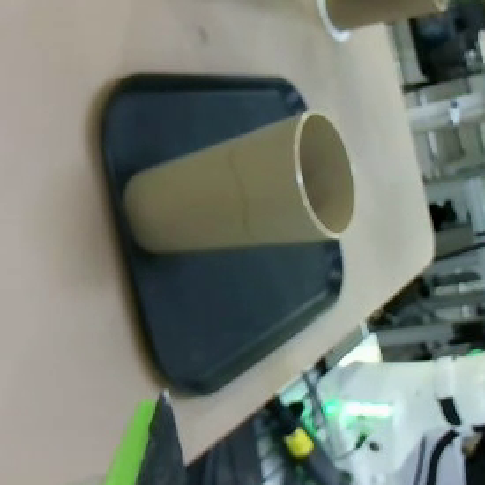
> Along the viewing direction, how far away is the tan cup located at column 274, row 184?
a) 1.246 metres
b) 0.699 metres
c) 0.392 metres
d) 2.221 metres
c
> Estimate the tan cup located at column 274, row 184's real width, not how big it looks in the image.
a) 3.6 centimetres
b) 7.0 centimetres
b
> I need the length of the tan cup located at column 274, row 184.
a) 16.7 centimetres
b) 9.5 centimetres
a
